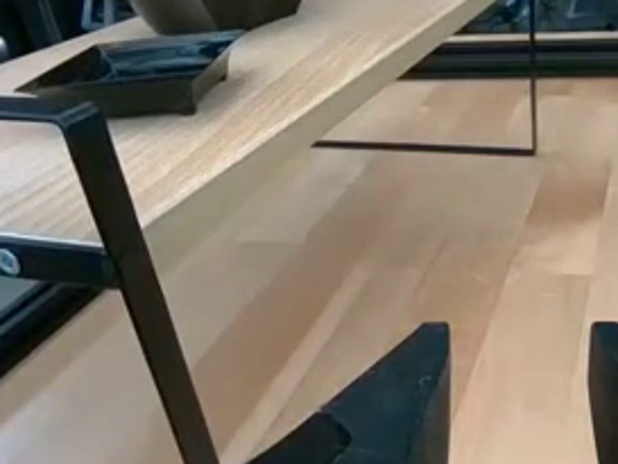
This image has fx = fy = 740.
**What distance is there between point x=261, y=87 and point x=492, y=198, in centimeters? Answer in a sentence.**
It's about 25.7 centimeters.

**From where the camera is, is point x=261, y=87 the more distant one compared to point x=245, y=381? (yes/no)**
no

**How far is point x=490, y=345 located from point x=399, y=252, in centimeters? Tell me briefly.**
About 11.4 centimeters.

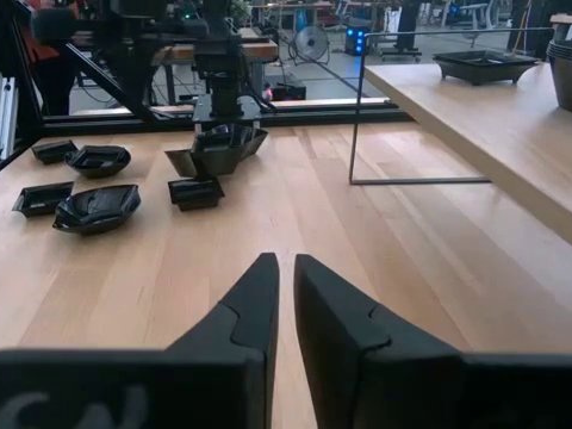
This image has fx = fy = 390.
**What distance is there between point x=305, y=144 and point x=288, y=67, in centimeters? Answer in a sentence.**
It's about 301.3 centimeters.

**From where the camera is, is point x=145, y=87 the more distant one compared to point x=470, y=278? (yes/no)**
yes

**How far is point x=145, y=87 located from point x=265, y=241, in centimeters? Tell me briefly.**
About 22.4 centimeters.

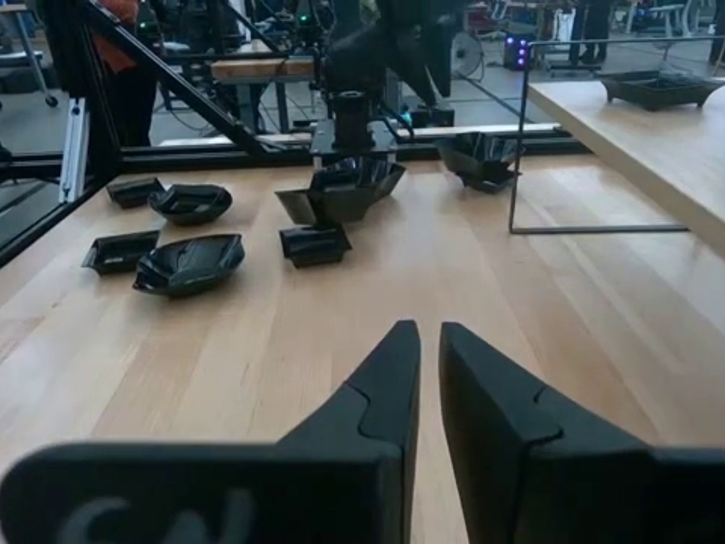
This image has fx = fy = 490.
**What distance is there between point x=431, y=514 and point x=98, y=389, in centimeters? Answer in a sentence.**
It's about 23.0 centimeters.

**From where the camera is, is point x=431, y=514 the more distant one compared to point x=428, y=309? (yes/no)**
no

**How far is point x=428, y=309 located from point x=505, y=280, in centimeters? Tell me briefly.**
About 8.2 centimeters.

